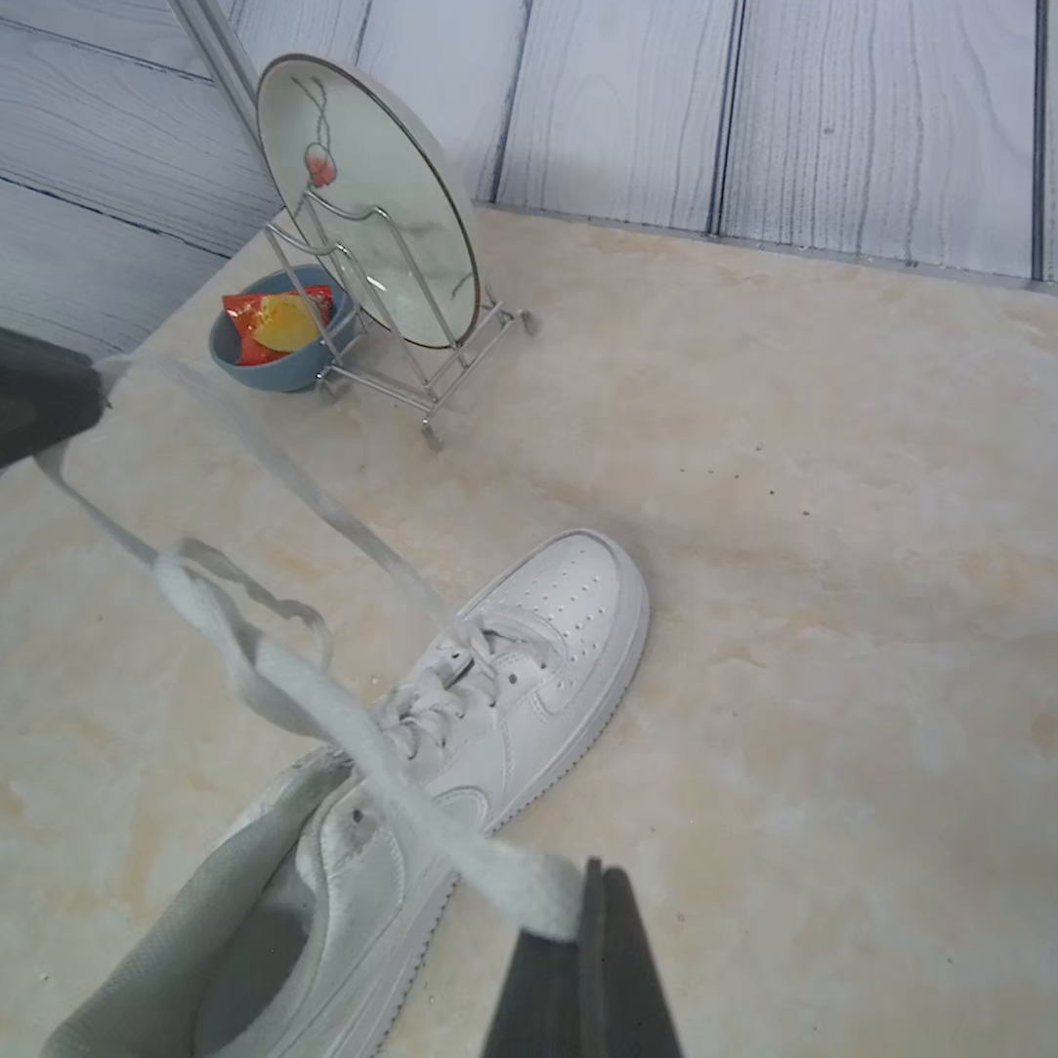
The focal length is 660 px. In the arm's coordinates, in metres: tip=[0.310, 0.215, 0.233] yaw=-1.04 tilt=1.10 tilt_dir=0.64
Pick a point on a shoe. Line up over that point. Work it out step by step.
Shoe: at (506, 689)
Where the gripper would land: (691, 977)
Error right in the picture ≈ -0.063 m
Error up in the picture ≈ 0.090 m
Picture right, in the arm's axes = (cos(yaw), sin(yaw)) = (cos(-1.04), sin(-1.04)) = (0.506, -0.862)
Picture up, in the arm's axes = (-sin(yaw), cos(yaw)) = (0.862, 0.506)
Move = error right × picture right + error up × picture up = -0.063 × (0.506, -0.862) + 0.090 × (0.862, 0.506) = (0.046, 0.100) m
New position = tip + move = (0.310, 0.215) + (0.046, 0.100) = (0.356, 0.315) m
Distance to move = √(0.046² + 0.100²) = 0.110 m
Lined up to begin with (within 0.02 m)? 0.110 ≥ 0.02, so no
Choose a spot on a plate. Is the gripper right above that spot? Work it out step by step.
Plate: at (350, 148)
Where the gripper would land: (691, 977)
Error right in the picture ≈ -0.161 m
Error up in the picture ≈ 0.383 m
Picture right, in the arm's axes = (cos(yaw), sin(yaw)) = (cos(-1.04), sin(-1.04)) = (0.506, -0.862)
Picture up, in the arm's axes = (-sin(yaw), cos(yaw)) = (0.862, 0.506)
Move = error right × picture right + error up × picture up = -0.161 × (0.506, -0.862) + 0.383 × (0.862, 0.506) = (0.249, 0.333) m
New position = tip + move = (0.310, 0.215) + (0.249, 0.333) = (0.559, 0.548) m
Distance to move = √(0.249² + 0.333²) = 0.416 m
Lined up (within 0.02 m)? 0.416 ≥ 0.02, so no
